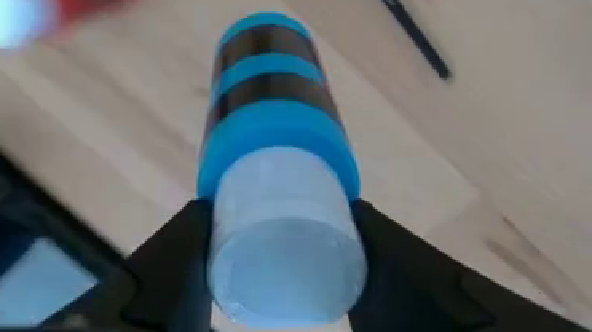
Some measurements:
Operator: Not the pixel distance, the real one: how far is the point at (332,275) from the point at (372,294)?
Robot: 0.008 m
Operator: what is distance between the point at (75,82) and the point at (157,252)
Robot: 0.236 m
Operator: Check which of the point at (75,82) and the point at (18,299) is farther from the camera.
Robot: the point at (18,299)
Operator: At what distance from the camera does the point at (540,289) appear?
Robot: 0.313 m
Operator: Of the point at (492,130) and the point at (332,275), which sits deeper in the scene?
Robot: the point at (492,130)
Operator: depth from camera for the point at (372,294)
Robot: 0.087 m
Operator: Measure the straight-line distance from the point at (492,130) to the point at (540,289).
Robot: 0.103 m
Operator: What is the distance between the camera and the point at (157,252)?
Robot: 0.077 m
